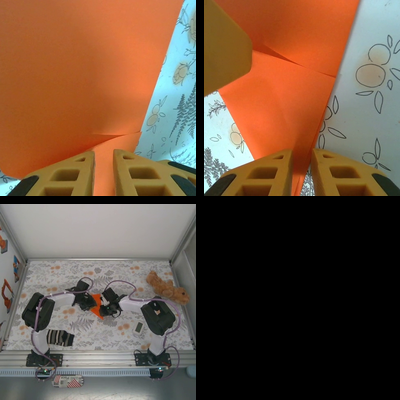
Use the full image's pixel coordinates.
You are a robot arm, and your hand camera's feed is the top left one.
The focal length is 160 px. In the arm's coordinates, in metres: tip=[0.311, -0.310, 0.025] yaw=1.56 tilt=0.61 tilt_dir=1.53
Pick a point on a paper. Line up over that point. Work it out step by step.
Paper: at (74, 73)
Spot straight below the gripper: (93, 146)
Offset right in the picture ≈ -0.009 m
Offset up in the picture ≈ 0.050 m
Picture right, in the arm's axes = (cos(yaw), sin(yaw)) = (cos(1.56), sin(1.56)) = (0.011, 1.000)
Picture up, in the arm's axes = (-sin(yaw), cos(yaw)) = (-1.000, 0.011)
Move = offset right × picture right + offset up × picture up = -0.009 × (0.011, 1.000) + 0.050 × (-1.000, 0.011) = (-0.050, -0.008) m
Goal = tip + move = (0.311, -0.310) + (-0.050, -0.008) = (0.261, -0.318) m
Distance to move = √((-0.050)² + (-0.008)²) = 0.051 m
Already lined up (within 0.02 m)? 0.051 ≥ 0.02, so no
